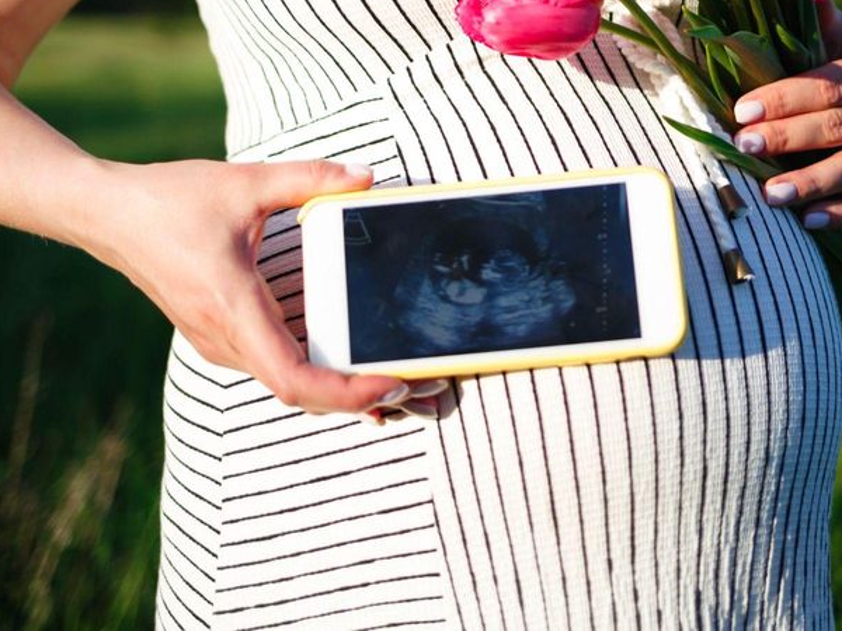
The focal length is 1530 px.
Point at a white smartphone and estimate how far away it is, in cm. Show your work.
Pixel: (494, 275)
Edges: (305, 286), (678, 261)
Span in pixels = √((678 - 305)² + (286 - 261)²) = 374 px
Physical span ≈ 13.3 cm
Depth = focal length · physical span / span in pixels = 1530 · 13.3 / 374 = 54.4 cm
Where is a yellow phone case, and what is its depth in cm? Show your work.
Pixel: (529, 180)
Edges: (305, 204), (686, 304)
Span in pixels = √((686 - 305)² + (304 - 204)²) = 394 px
Physical span ≈ 14.1 cm
Depth = focal length · physical span / span in pixels = 1530 · 14.1 / 394 = 54.8 cm
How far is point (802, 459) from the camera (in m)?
0.60
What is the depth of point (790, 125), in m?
0.62
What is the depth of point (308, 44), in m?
0.61
